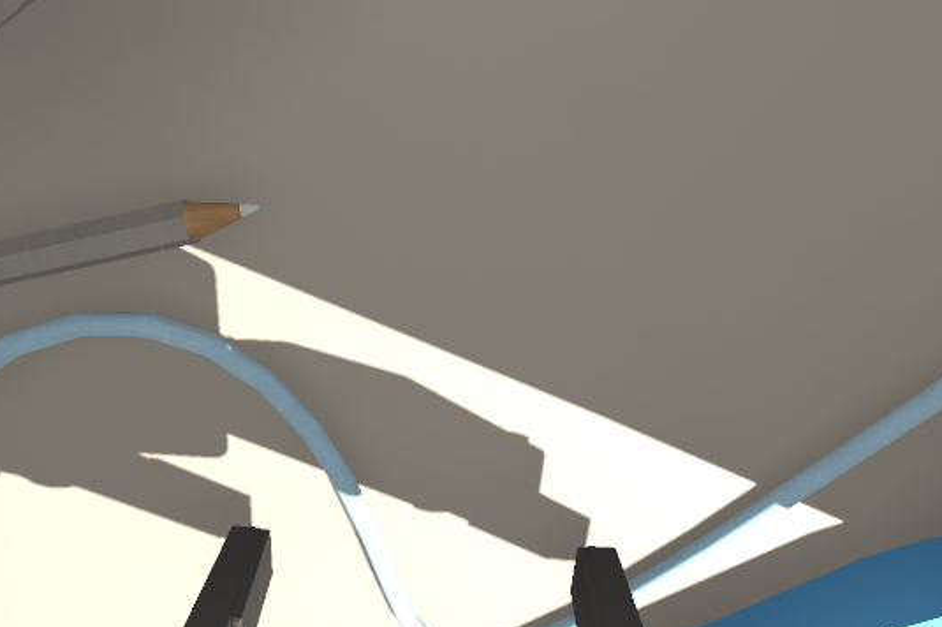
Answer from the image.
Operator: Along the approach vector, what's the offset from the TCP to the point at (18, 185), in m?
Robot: About 0.006 m, forward only.
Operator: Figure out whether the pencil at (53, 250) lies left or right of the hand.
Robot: Hmm, left.
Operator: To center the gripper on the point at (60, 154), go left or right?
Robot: Easy: left.
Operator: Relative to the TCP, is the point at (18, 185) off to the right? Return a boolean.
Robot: false
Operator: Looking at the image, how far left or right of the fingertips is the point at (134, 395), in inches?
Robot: Estimate: 2.2 in left.
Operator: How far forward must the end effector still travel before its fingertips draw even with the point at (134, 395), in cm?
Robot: Around 0.6 cm to go.
